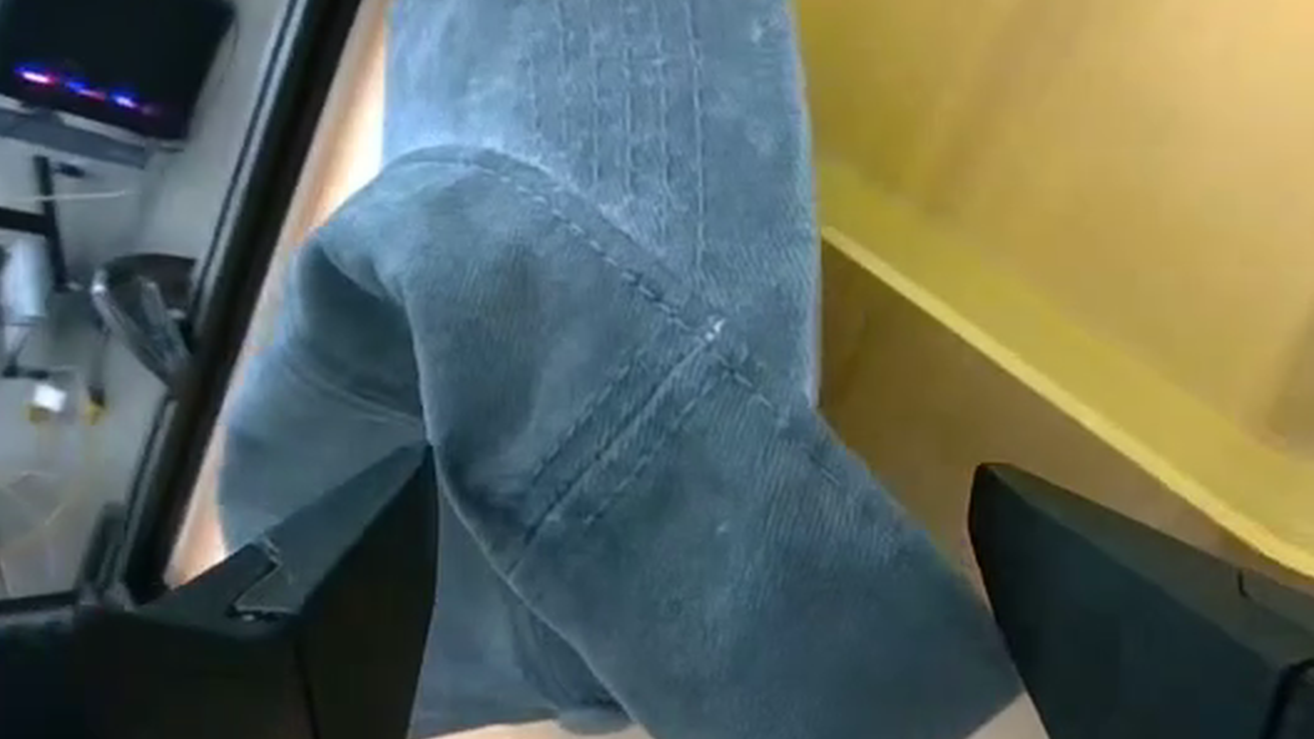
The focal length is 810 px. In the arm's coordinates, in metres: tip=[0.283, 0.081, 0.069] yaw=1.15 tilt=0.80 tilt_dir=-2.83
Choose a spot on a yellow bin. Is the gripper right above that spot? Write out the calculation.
Yellow bin: at (1143, 98)
Going straight down, the gripper lands at: (762, 502)
Error right in the image ≈ 0.048 m
Error up in the image ≈ 0.075 m
Image right, in the arm's axes = (cos(yaw), sin(yaw)) = (cos(1.15), sin(1.15)) = (0.408, 0.913)
Image up, in the arm's axes = (-sin(yaw), cos(yaw)) = (-0.913, 0.408)
Move = error right * image right + error up * image up = 0.048 * (0.408, 0.913) + 0.075 * (-0.913, 0.408) = (-0.049, 0.074) m
Goal = tip + move = (0.283, 0.081) + (-0.049, 0.074) = (0.234, 0.155) m
Distance to move = sqrt((-0.049)^2 + 0.074^2) = 0.089 m
Lined up (within 0.02 m)? 0.089 >= 0.02, so no
